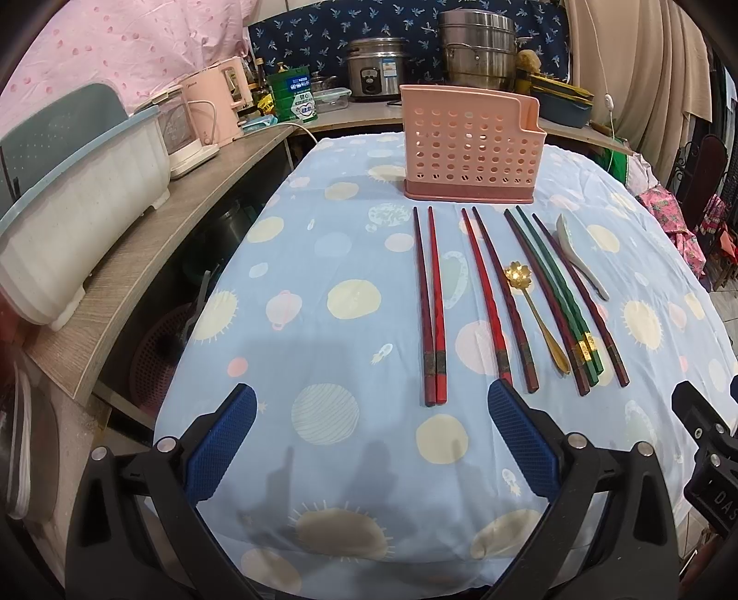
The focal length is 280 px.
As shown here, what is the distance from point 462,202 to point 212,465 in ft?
1.193

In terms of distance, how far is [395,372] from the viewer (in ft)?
0.649

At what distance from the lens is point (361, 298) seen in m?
0.246

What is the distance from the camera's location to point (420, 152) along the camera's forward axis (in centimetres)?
30.4

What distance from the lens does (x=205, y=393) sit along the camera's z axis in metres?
0.197

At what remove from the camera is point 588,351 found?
0.179 metres

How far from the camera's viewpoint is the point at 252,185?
2.324 feet

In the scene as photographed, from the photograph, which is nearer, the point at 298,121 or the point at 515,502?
the point at 515,502

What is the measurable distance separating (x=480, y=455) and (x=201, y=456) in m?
0.156

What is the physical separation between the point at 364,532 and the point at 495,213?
347mm

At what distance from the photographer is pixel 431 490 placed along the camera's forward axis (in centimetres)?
13.9

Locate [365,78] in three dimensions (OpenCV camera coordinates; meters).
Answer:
(-0.016, -0.761, 0.760)

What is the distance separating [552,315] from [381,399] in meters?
0.163

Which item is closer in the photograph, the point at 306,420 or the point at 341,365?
the point at 306,420

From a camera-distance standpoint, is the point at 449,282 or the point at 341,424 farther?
the point at 449,282

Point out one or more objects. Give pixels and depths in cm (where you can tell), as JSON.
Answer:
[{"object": "blue patterned cloth", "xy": [322, 258], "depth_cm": 28.7}, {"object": "pink perforated utensil basket", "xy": [470, 147], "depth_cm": 28.5}, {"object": "white tub", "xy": [69, 216]}, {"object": "white ceramic spoon", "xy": [575, 259], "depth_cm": 24.3}, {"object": "gold flower-headed spoon", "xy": [537, 316], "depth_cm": 21.3}]

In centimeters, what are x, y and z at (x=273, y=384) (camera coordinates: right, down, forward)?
(-7.3, 6.4, 19.9)

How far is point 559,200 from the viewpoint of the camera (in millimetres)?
327
